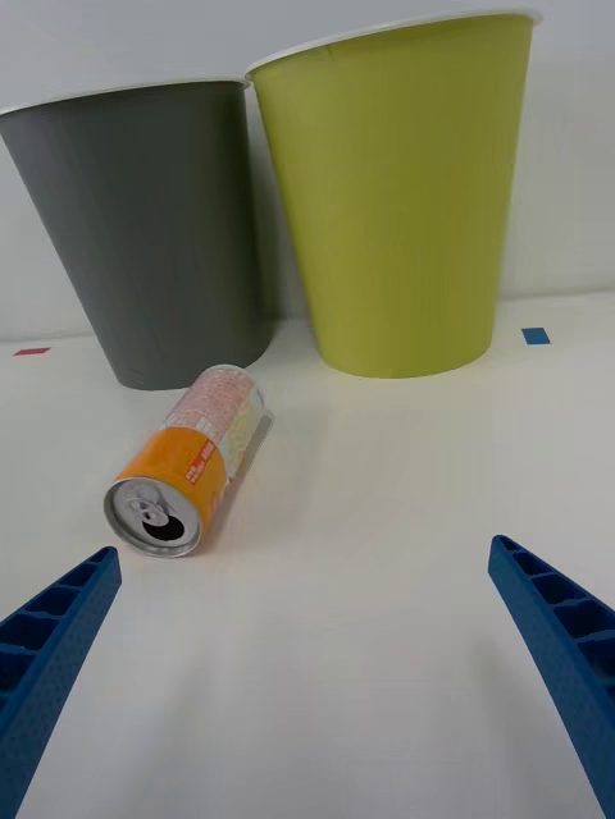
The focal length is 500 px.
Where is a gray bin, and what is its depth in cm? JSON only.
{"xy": [154, 243], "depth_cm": 38.2}
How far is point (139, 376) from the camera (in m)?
0.45
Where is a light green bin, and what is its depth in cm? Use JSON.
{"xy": [396, 193], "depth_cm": 32.8}
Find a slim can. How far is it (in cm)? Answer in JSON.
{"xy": [191, 457], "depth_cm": 26.1}
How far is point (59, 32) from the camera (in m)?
0.46
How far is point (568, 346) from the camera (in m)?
0.41
